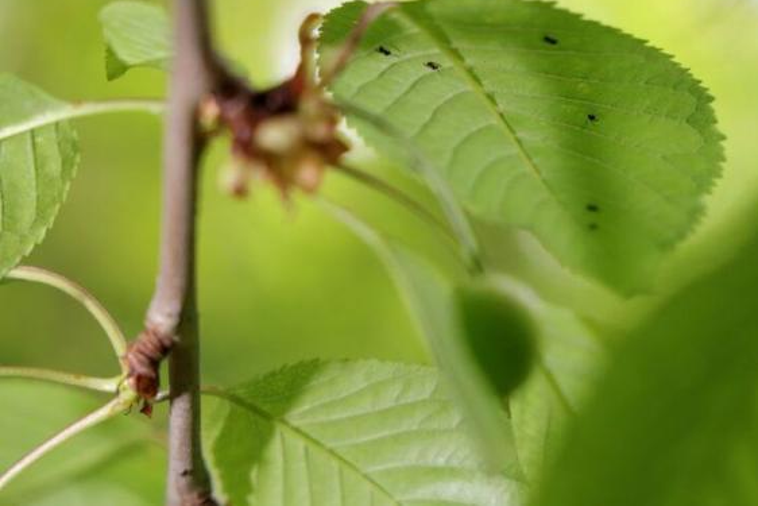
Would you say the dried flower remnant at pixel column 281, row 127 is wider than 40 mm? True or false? False
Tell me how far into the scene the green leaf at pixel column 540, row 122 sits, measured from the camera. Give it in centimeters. Approximately 25.8 cm
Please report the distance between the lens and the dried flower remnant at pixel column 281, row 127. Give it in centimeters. Approximately 21.6 cm
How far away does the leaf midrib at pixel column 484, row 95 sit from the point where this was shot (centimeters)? Approximately 25.7 cm
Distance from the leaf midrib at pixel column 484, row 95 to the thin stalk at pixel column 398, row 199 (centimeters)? Approximately 2.8 cm
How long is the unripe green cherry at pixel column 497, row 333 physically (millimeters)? Approximately 12 mm
